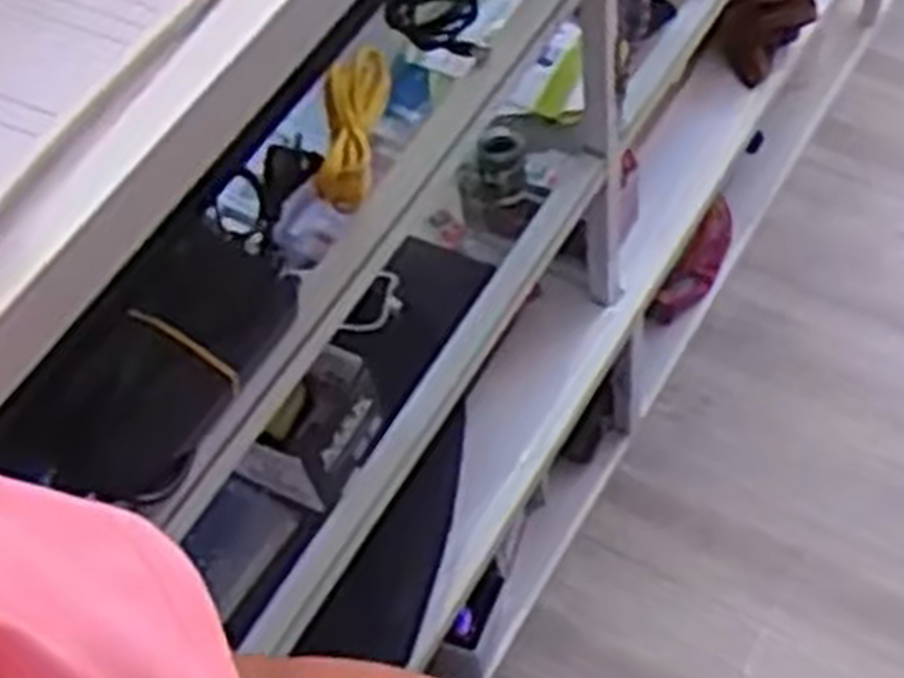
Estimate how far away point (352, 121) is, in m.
0.82
